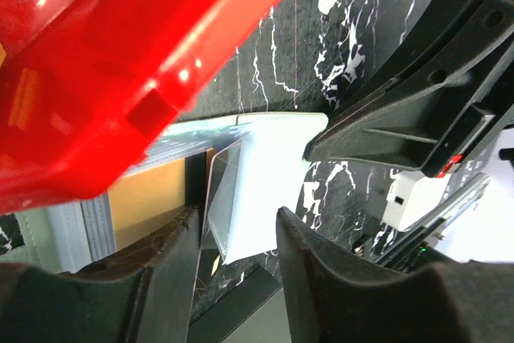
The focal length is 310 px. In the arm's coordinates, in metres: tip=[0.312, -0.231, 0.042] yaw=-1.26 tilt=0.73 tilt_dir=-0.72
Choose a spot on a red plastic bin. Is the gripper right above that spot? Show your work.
Red plastic bin: pixel (41, 126)
Where the gripper would land: (215, 194)
Gap right in the picture ≈ -0.068 m
Gap up in the picture ≈ 0.069 m
Picture right, in the arm's axes = (cos(yaw), sin(yaw)) = (cos(-1.26), sin(-1.26)) = (0.306, -0.952)
Picture up, in the arm's axes = (-sin(yaw), cos(yaw)) = (0.952, 0.306)
Move = gap right * picture right + gap up * picture up = -0.068 * (0.306, -0.952) + 0.069 * (0.952, 0.306) = (0.045, 0.086) m
Target = tip + move = (0.312, -0.231) + (0.045, 0.086) = (0.357, -0.145) m
Distance to move = sqrt(0.045^2 + 0.086^2) = 0.097 m
Lined up (within 0.02 m)? 0.097 >= 0.02, so no
